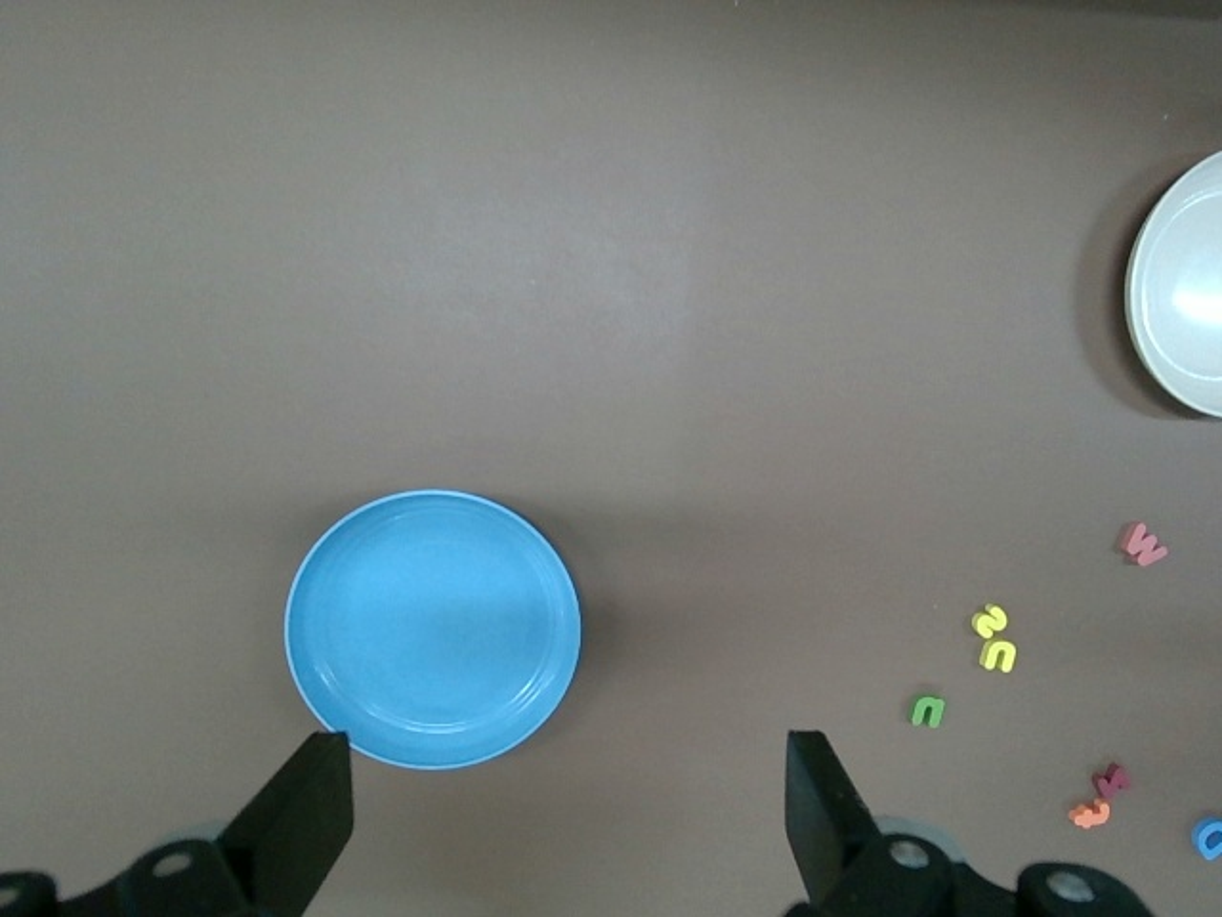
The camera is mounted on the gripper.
[request] How about the blue plate, does it exceed 10 centimeters across?
A) Yes
B) No
[reply] A
[request] Checking: how far is the blue plate from my camera right now?
A) 29.7 centimeters
B) 16.8 centimeters
C) 52.4 centimeters
D) 9.5 centimeters
[reply] C
